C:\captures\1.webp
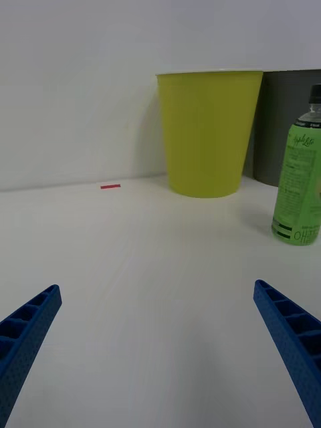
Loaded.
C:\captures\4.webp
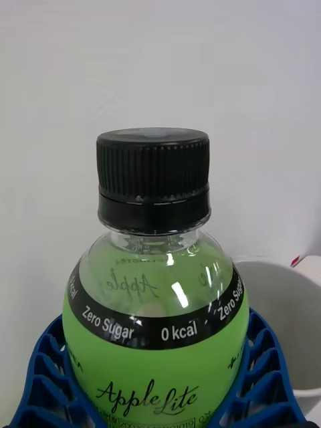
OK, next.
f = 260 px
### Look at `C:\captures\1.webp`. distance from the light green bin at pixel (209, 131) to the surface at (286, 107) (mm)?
166

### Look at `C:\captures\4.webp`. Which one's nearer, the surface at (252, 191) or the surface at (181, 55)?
surface at (181, 55)

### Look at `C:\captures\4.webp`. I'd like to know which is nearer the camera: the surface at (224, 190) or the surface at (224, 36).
surface at (224, 36)

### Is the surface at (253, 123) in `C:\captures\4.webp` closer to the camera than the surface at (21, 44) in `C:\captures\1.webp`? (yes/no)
yes

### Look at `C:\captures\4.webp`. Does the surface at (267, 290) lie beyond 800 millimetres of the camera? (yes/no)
no

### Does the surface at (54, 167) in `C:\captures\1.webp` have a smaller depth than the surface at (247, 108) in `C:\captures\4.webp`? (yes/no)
no

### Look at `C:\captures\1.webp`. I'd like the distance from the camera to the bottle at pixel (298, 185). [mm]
336

